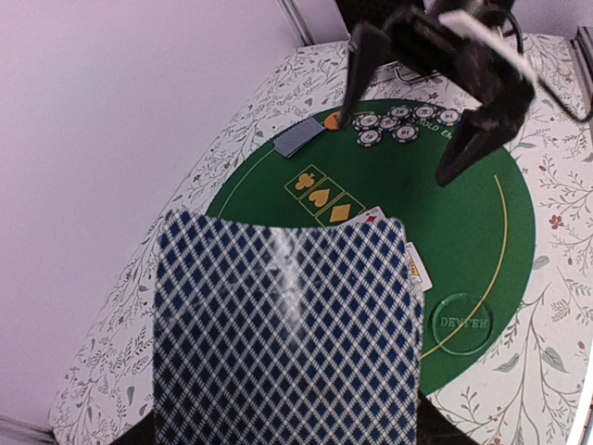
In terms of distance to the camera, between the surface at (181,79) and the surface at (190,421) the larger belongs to the surface at (181,79).
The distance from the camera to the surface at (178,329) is 59mm.
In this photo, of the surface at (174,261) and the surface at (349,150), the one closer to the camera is the surface at (174,261).
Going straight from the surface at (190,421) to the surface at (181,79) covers 656mm.
